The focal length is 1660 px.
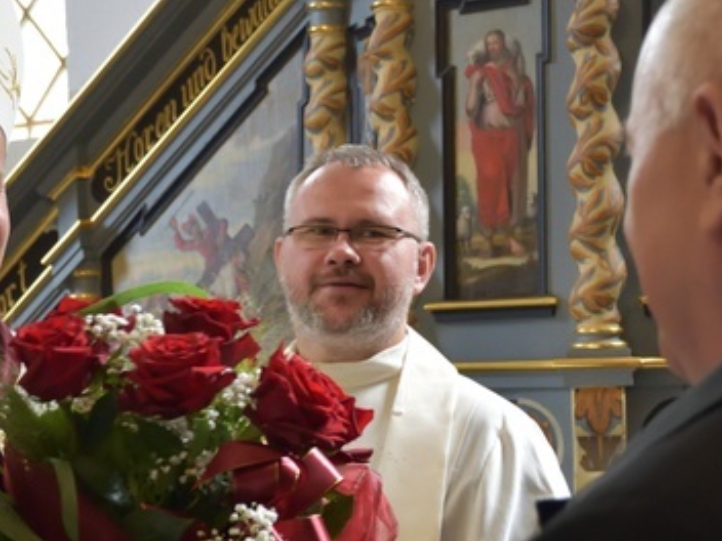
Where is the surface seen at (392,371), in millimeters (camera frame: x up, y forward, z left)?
(-242, 3979, -75)

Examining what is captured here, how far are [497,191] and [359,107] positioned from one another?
2.43 feet

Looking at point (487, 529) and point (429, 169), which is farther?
point (429, 169)

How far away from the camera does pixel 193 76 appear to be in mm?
7052

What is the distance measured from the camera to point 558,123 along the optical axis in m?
5.89

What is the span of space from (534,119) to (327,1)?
1.04m

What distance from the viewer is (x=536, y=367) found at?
5.75 m

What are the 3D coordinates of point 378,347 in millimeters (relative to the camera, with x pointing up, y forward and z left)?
(-185, 4018, -41)

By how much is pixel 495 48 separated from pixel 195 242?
5.34ft

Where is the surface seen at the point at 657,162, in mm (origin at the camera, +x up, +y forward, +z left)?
(89, 1425, -246)

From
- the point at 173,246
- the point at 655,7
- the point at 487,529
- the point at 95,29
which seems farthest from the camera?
the point at 95,29

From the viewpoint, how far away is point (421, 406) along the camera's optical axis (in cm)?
387

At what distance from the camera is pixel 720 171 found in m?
1.36

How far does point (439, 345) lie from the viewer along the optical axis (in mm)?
6081

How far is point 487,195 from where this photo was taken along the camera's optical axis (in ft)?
19.7

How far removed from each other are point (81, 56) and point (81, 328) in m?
7.48

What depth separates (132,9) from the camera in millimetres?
9173

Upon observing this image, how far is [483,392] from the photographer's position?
3.94 meters

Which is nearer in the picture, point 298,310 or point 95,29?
point 298,310

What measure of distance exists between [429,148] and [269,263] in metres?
0.96

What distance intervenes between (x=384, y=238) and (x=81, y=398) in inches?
80.4

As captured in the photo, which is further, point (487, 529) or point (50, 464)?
point (487, 529)

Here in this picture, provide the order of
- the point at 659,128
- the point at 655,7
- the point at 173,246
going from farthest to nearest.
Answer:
the point at 173,246 > the point at 655,7 > the point at 659,128
